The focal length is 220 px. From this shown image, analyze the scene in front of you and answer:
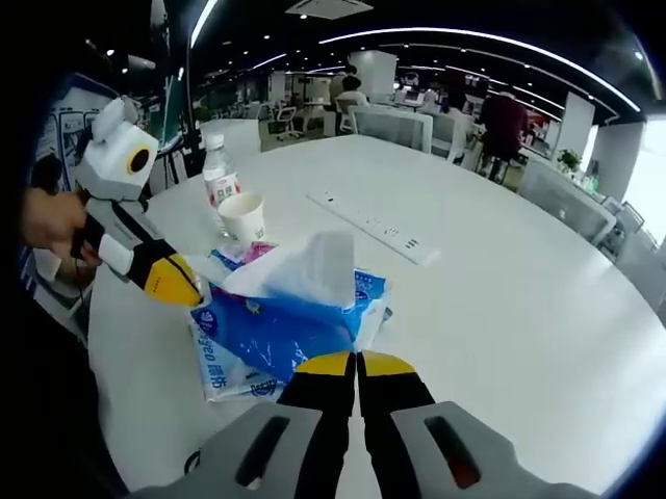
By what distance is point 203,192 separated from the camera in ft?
1.691

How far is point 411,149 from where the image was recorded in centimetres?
90.2

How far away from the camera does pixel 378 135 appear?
98.7 cm

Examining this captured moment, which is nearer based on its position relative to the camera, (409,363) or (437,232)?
(409,363)

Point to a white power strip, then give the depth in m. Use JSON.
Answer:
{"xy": [377, 230], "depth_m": 0.397}

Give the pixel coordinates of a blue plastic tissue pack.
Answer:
(273, 331)

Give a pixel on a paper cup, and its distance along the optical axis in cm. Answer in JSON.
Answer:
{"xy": [241, 217], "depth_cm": 27.2}

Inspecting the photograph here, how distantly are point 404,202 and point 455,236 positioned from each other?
0.147 metres

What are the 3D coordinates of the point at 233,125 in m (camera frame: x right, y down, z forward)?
(-1.128, -1.247, 1.647)

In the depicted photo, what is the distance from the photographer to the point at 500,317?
259 millimetres

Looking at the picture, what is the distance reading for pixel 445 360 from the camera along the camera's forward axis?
21.9cm

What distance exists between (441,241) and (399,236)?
83 mm

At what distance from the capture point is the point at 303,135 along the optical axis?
3.778 m

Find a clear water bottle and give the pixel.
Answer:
(218, 171)

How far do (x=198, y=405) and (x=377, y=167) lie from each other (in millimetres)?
711

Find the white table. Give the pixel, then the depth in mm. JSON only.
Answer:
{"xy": [489, 312], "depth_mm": 267}

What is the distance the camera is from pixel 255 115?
7.650ft

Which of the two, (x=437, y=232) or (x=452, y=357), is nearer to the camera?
(x=452, y=357)

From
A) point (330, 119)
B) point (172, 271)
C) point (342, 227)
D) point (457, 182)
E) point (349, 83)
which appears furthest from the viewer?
point (330, 119)

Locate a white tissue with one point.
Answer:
[304, 266]

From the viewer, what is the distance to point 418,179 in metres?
0.605

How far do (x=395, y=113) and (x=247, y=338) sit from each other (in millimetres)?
1044

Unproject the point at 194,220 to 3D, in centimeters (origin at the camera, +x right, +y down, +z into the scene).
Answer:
(-35.6, -7.6, 40.8)
